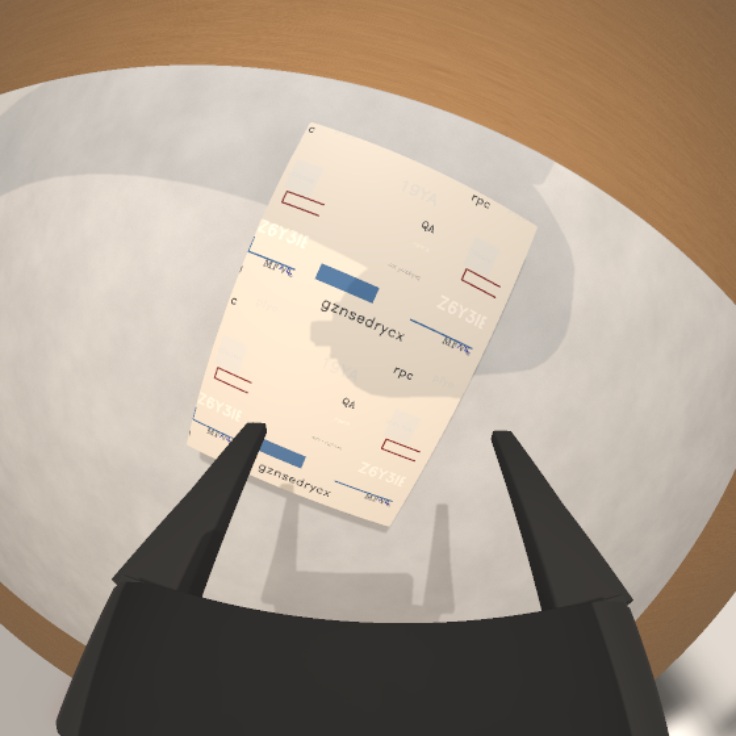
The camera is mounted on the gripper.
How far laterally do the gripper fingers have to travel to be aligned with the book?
Left by 0.012m.
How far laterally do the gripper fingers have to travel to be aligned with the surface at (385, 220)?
Right by 0.001m.
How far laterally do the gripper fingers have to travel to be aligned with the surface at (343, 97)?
Left by 0.025m.
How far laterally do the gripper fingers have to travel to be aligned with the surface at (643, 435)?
Right by 0.222m.
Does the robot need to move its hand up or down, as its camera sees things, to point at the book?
Up.
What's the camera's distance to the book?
0.176m.
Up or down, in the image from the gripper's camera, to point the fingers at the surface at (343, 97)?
Up.
